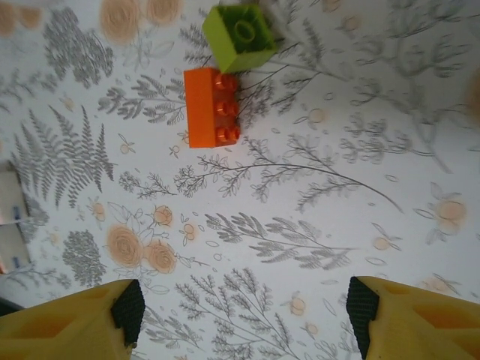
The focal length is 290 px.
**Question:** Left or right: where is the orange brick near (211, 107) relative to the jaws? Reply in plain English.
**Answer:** Horizontally, the orange brick near (211, 107) is offset from the gripper to the left.

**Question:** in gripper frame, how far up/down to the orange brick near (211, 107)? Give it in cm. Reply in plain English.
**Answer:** The TCP, moving up or down in the tool frame to center on the orange brick near (211, 107), needs to go 3.7 cm up.

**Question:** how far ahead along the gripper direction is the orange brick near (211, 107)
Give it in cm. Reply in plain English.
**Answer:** Along where the gripper points, the separation between its tips and the orange brick near (211, 107) is 10.9 cm.

